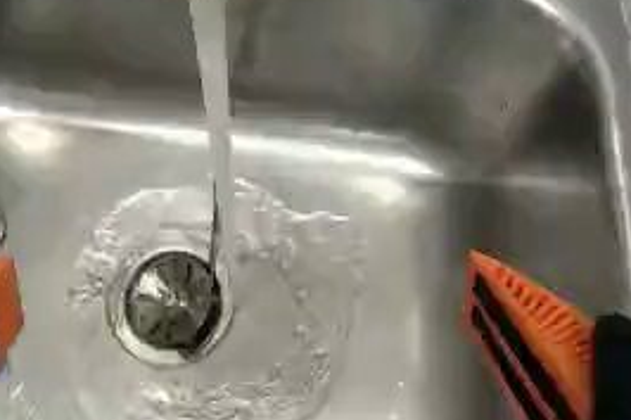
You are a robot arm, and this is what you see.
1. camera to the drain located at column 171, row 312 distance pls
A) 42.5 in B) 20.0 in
B)
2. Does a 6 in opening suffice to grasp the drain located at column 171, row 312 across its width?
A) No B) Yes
B)
